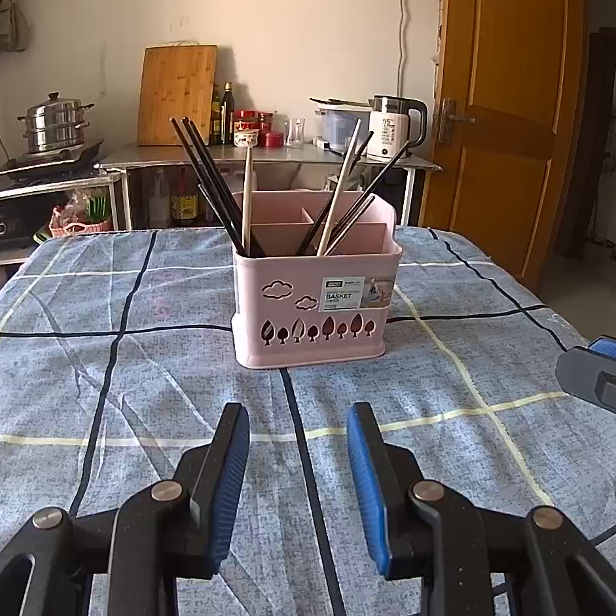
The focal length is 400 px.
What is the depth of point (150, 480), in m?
0.248
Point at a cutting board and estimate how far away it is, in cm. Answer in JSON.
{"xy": [176, 74], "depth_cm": 138.8}
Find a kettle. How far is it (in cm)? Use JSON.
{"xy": [391, 125], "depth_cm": 126.4}
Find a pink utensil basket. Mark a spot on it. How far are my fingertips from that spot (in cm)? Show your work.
Where the fingertips would meet: at (300, 415), depth: about 13.1 cm
Pink utensil basket: at (304, 311), depth: about 35.5 cm
Ahead = object depth - fingertip depth = 35.5 - 13.1 = 22.4 cm
Right of the fingertips: about 0.3 cm
Down from the fingertips: about -3.4 cm
Distance = sqrt(ahead^2 + right^2 + down^2) = sqrt(22.4^2 + 0.3^2 + (-3.4)^2) = 22.7 cm
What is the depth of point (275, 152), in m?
1.417
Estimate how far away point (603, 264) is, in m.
2.837
